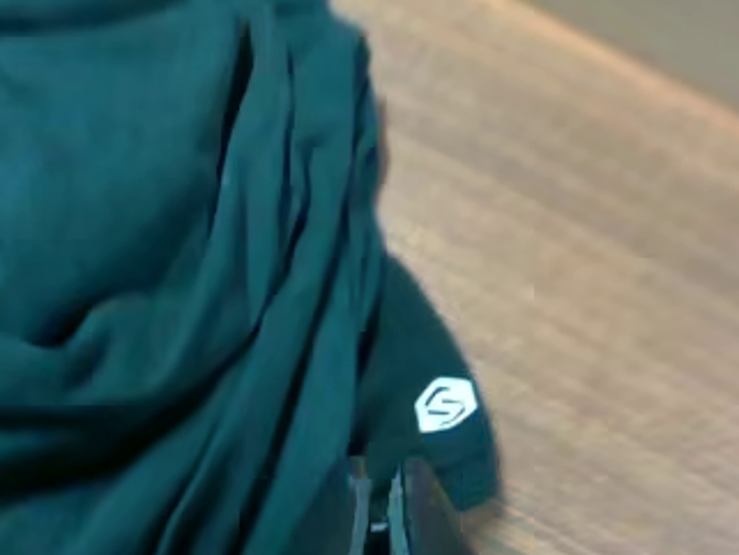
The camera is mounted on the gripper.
From the spot at (666, 298), how far is the spot at (139, 316) in centimetres? Leave out the unit.
Answer: 19.9
ok so the spot at (72, 77) and the spot at (666, 298), which one is further away from the camera in this shot
Answer: spot at (666, 298)
the depth at the spot at (24, 383) in centimetres? Leave out the unit.
Answer: 16.5
How far off is the spot at (231, 314) from whoever took this picture in centimetres? Leave out the unit.
Answer: 20.2
In this picture, how far from the camera is the spot at (44, 461) in centimetres? Leave out the unit.
Answer: 17.5
Tell which is farther away: the spot at (277, 164) or the spot at (139, 316).
Answer: spot at (277, 164)
